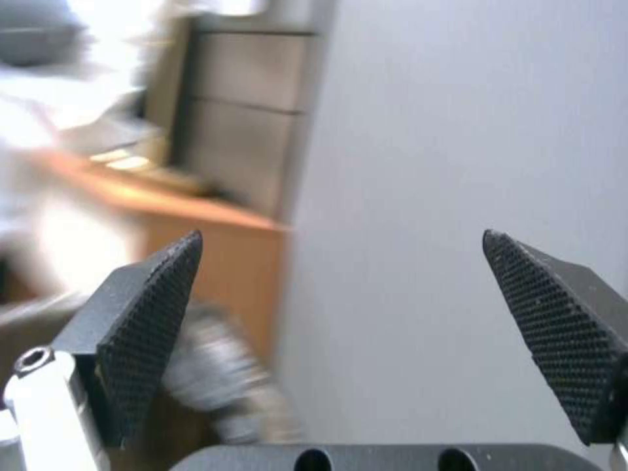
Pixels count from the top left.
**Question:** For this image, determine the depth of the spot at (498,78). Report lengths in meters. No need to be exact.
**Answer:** I'd estimate 0.41 m.

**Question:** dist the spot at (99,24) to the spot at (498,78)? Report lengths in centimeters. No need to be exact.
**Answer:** I'd say 67 cm.

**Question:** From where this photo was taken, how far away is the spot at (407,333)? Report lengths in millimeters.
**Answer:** Somewhere near 485 mm.

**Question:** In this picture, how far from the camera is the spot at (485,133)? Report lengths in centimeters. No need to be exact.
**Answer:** 42 cm, roughly.

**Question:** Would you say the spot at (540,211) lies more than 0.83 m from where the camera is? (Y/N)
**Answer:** N

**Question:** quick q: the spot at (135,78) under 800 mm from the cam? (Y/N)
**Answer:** Y

